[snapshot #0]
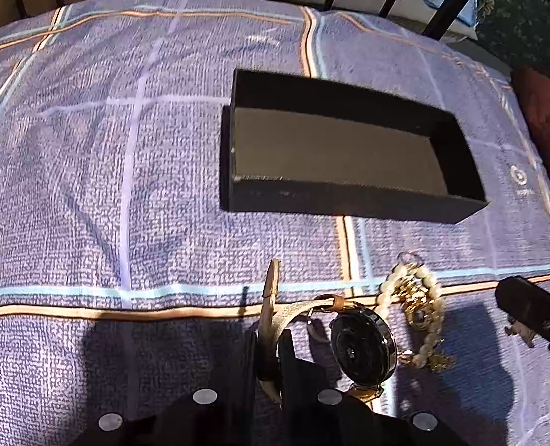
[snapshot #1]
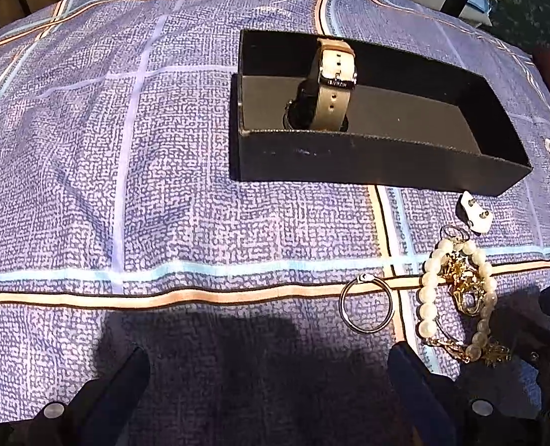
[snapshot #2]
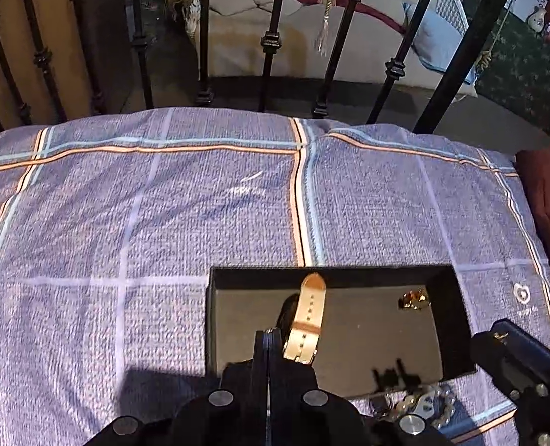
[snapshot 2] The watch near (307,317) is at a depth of 0.17 meters.
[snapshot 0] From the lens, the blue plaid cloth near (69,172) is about 0.18 meters away.
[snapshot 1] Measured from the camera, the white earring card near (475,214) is 0.18 meters away.
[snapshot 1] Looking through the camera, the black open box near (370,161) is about 0.16 meters away.
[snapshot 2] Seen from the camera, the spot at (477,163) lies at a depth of 0.37 meters.
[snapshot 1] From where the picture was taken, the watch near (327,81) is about 0.14 meters away.
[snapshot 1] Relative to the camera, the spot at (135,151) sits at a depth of 0.17 meters.
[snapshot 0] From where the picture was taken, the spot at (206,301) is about 0.17 meters away.
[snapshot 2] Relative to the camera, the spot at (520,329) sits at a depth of 0.12 meters.
